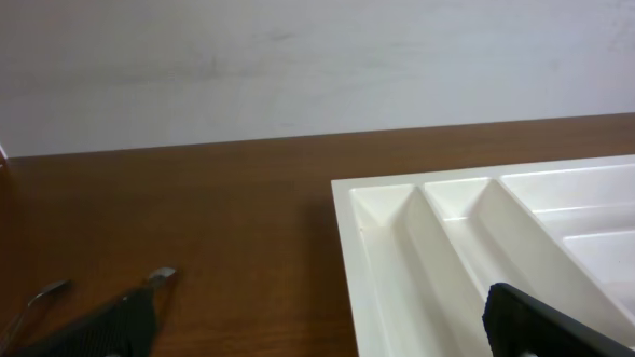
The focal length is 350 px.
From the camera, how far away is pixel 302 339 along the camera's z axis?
273 millimetres

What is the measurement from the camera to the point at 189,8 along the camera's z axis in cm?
51.5

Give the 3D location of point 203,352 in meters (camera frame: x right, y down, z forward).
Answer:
(-0.088, 0.134, 0.268)

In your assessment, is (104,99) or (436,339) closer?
(436,339)

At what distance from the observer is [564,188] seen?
37.8cm

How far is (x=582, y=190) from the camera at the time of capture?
0.38 meters

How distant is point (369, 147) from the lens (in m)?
0.56

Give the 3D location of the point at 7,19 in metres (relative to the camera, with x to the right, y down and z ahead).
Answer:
(-0.453, -0.231, 0.514)

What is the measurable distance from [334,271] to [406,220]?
0.10 m

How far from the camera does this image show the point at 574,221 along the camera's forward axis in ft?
1.21

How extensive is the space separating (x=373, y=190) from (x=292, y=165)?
18.0 centimetres

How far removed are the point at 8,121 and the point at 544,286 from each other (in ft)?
2.56

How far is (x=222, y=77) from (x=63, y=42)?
23.9 centimetres

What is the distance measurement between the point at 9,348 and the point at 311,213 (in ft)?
0.95

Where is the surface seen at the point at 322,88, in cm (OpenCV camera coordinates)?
(0.9, -14.7, 57.6)

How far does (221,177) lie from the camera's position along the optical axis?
19.90 inches

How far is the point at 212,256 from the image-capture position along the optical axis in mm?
361

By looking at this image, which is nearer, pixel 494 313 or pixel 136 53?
pixel 494 313

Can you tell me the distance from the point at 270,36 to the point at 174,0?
0.14 m

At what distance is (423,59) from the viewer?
56.0 centimetres

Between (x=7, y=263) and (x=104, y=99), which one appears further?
(x=104, y=99)

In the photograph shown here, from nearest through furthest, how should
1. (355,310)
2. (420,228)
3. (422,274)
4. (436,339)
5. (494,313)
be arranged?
1. (494,313)
2. (355,310)
3. (436,339)
4. (422,274)
5. (420,228)

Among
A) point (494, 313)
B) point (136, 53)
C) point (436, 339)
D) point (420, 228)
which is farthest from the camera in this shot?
point (136, 53)
